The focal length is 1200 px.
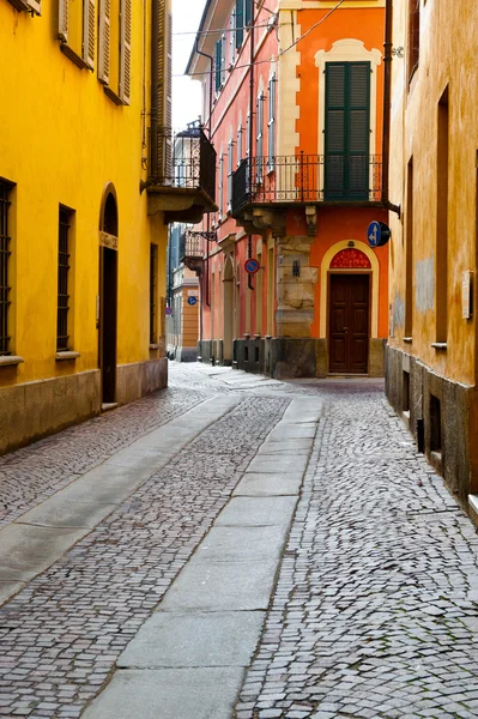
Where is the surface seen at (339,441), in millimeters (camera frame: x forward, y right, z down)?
(12938, 1082, 882)

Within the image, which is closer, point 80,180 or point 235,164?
point 80,180

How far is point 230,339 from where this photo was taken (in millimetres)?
40094

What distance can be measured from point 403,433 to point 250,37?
21206 millimetres

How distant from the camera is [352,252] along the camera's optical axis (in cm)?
2800

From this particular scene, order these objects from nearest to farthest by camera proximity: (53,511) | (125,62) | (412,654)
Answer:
(412,654) → (53,511) → (125,62)

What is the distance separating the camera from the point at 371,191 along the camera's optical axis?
27250 millimetres

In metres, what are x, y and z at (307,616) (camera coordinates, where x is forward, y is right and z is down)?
(5.52, 0.31, 1.18)

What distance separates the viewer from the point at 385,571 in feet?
20.8

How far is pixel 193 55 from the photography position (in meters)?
46.6

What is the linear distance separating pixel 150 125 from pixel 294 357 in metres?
8.23

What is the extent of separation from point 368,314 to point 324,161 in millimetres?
3687

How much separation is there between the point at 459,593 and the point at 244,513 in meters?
2.78

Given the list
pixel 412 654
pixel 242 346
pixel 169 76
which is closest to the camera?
pixel 412 654

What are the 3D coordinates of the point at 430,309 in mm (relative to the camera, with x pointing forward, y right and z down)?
(11391, 1815, -471)

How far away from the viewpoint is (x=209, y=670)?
4676 mm

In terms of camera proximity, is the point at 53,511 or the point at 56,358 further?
the point at 56,358

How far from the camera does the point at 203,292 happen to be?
47.5m

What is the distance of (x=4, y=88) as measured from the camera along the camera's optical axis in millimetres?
11406

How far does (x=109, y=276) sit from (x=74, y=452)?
6.55m

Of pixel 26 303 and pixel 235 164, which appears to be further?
pixel 235 164

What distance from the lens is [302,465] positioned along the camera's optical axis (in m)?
10.9

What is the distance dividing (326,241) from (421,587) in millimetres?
22302
